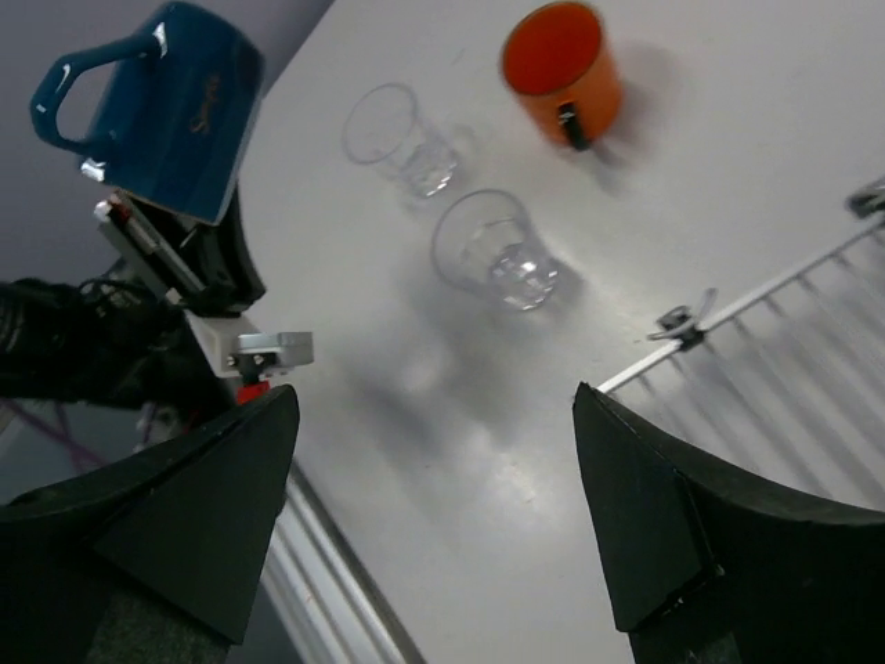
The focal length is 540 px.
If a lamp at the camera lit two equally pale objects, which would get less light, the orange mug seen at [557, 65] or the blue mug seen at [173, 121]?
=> the orange mug
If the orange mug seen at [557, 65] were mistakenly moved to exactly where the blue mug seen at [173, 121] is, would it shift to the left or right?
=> left
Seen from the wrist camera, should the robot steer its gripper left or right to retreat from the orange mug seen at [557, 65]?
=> left
